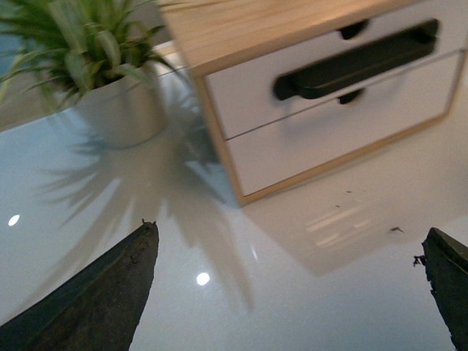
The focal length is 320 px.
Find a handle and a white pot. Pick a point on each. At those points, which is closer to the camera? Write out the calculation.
Handle: pixel (341, 70), depth ≈ 32.4 cm
White pot: pixel (123, 110), depth ≈ 52.2 cm
Comparison: 32.4 < 52.2
Closer to the camera: handle
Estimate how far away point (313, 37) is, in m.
0.31
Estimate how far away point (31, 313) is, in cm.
6.4
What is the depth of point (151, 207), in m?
0.48
